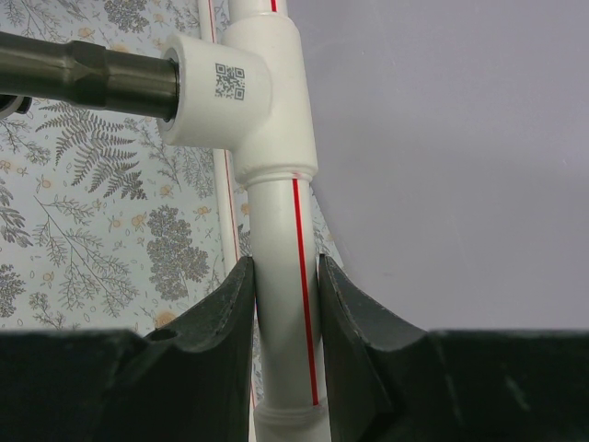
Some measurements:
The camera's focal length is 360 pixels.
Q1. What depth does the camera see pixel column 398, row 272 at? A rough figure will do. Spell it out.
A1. Twenty-six inches

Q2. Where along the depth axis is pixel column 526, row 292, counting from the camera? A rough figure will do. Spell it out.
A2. Twenty inches

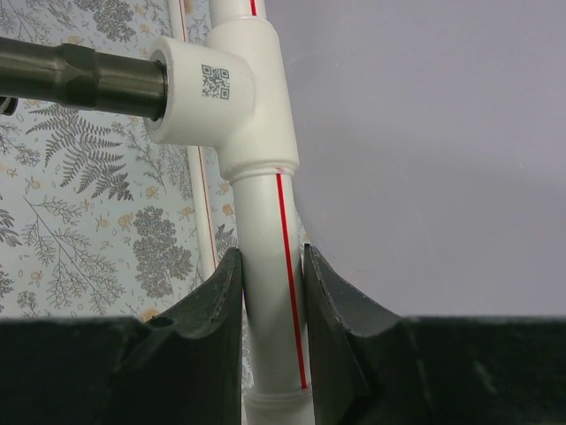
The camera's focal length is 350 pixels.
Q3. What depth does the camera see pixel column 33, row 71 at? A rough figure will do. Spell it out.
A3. Four inches

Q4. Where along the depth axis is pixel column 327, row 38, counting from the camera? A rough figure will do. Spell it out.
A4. Twenty-one inches

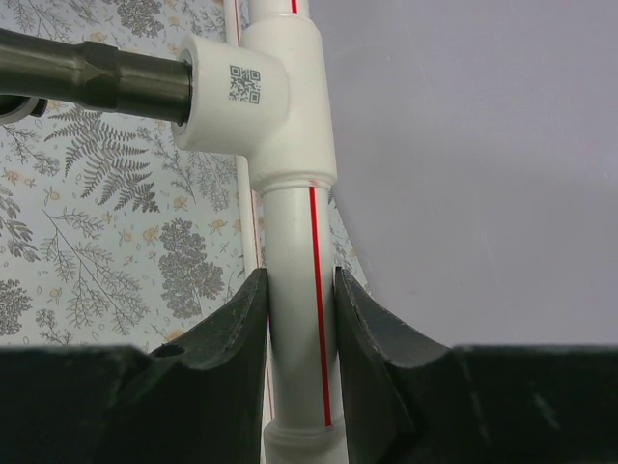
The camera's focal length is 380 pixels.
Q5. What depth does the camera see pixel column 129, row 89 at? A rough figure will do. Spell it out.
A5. Four inches

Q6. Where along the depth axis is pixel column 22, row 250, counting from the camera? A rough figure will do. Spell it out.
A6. Fifteen inches

